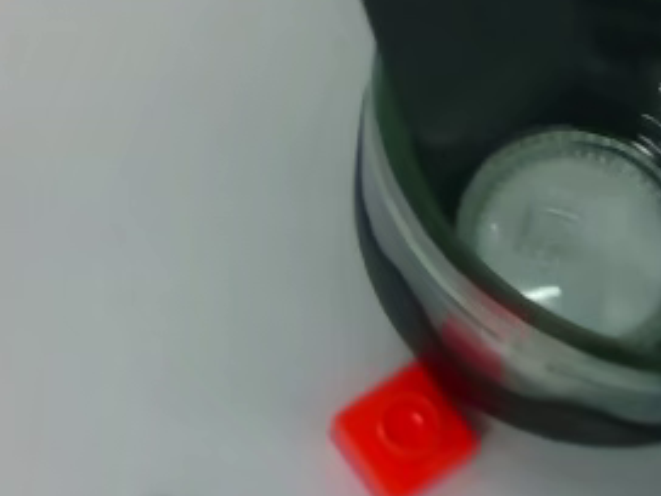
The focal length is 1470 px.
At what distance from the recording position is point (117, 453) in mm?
218

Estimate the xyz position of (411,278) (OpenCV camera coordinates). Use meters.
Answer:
(0.011, 0.004, 0.197)

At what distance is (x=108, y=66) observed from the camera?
0.794 ft

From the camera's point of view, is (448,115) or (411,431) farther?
(411,431)

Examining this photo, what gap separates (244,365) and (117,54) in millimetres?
56

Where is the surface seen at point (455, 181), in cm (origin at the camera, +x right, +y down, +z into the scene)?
(2.0, -1.1, 23.5)

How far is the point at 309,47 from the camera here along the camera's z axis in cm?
24.5

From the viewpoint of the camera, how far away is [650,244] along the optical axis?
0.235 m

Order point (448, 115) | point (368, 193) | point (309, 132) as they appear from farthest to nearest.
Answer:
point (309, 132) > point (368, 193) > point (448, 115)

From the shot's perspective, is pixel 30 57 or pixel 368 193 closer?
pixel 368 193

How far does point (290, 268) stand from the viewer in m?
0.230

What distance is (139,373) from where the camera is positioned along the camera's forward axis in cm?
22.3

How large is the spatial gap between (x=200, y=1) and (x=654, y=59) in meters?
0.075

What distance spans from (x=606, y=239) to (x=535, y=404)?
1.72 inches

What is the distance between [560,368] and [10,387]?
0.272 ft

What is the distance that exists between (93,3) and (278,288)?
0.057 metres

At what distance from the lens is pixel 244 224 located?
233 millimetres

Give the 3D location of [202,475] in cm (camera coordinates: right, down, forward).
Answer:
(-1.9, 3.3, 21.7)

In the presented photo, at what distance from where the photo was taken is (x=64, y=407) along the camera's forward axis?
0.723 ft

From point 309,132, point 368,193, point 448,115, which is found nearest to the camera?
point 448,115

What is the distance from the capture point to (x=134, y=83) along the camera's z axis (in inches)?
9.50

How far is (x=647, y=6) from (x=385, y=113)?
6.0 cm

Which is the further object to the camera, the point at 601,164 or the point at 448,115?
the point at 601,164
